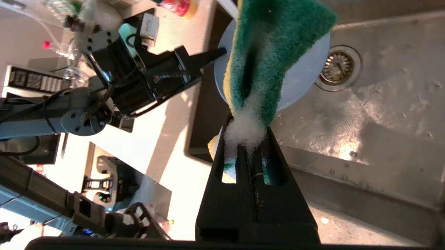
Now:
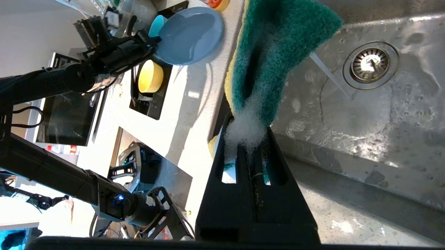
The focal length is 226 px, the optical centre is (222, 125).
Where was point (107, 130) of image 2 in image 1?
[76, 146]
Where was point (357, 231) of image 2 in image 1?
[336, 235]
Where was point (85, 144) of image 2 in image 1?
[53, 162]
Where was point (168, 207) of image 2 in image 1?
[147, 223]
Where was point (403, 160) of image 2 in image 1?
[372, 158]
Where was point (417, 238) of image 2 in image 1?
[389, 237]
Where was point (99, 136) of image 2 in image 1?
[68, 153]
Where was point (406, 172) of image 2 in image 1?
[376, 169]
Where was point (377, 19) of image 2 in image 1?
[339, 24]
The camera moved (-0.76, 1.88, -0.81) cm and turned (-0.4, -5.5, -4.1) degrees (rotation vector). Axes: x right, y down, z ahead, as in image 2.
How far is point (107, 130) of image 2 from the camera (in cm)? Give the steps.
Same point in image 1: (76, 146)
Lens distortion: small
Without the rotation = (76, 146) rotated by (0.4, 5.5, 4.1) degrees = (104, 134)
Parallax in y = 134 - 130 = 4 px, too small to triangulate
Depth ≈ 126.9 cm
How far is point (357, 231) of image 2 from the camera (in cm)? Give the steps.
Same point in image 1: (336, 235)
Lens distortion: small
Without the rotation = (336, 235) rotated by (0.4, 5.5, 4.1) degrees = (355, 248)
Parallax in y = 248 - 231 = 17 px
Pixels from centre = 248 - 125 = 123 px
Depth = (focal length * move down - pixels from centre * move ahead) / parallax = (226 * 1.88 - 123 * (-0.81)) / 17 = (424.88 - (-99.63)) / 17 = 524.51 / 17 = 30.9 cm
